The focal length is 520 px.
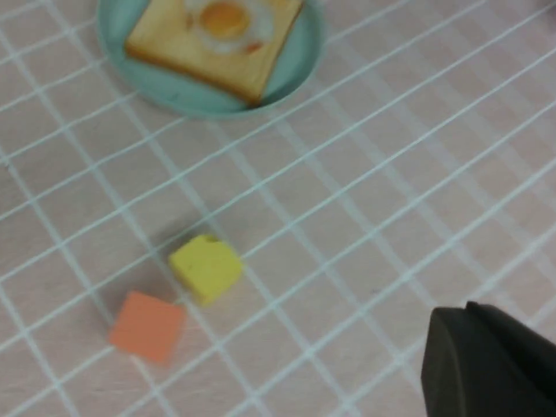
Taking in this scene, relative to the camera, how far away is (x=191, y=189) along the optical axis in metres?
0.399

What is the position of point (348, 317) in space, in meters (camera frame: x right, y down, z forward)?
(0.050, 0.077, 0.373)

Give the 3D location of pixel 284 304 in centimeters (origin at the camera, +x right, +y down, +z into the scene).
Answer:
(0.4, 6.9, 37.1)

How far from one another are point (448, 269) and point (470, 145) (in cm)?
11.8

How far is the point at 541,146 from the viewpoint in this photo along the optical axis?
1.509 ft

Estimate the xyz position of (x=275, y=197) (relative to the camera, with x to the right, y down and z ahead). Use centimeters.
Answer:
(-0.2, -0.8, 40.6)

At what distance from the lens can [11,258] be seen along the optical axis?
0.360 m

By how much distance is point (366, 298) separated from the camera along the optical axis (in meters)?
0.381

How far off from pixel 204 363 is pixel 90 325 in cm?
8.1

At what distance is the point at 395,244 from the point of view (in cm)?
40.2

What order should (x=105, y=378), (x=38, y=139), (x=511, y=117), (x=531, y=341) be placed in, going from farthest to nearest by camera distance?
1. (x=511, y=117)
2. (x=38, y=139)
3. (x=105, y=378)
4. (x=531, y=341)

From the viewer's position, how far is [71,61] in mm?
435

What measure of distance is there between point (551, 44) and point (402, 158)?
0.693 ft

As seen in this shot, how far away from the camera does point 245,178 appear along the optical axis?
0.409 m

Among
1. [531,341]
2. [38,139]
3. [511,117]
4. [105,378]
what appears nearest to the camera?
[531,341]

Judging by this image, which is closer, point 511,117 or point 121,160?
point 121,160

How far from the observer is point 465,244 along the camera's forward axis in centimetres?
41.0

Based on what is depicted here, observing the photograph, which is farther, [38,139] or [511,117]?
[511,117]

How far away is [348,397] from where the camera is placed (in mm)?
350

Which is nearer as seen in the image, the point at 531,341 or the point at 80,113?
the point at 531,341

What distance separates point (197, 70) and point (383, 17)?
20.3 cm

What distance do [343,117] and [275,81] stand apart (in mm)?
66
